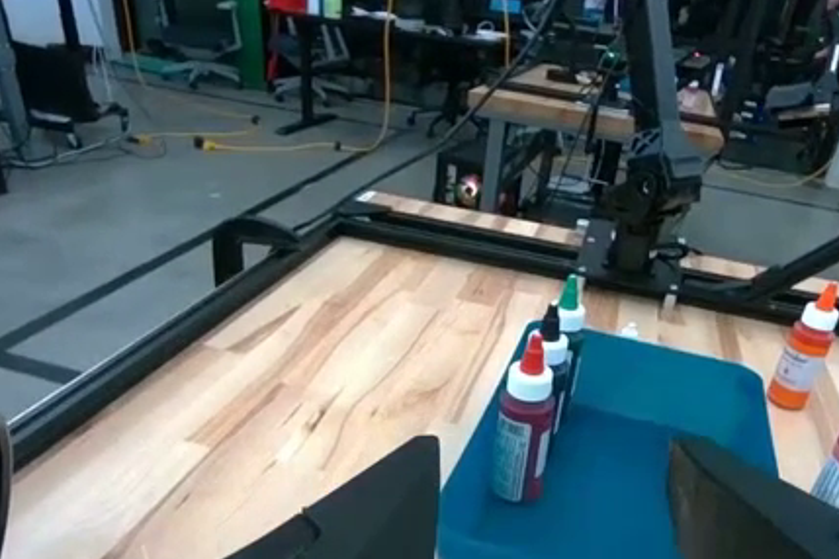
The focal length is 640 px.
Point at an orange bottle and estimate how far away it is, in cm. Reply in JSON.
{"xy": [802, 360], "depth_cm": 55.6}
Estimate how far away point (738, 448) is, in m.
0.486
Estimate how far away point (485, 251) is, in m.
0.784
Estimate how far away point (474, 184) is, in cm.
256.4
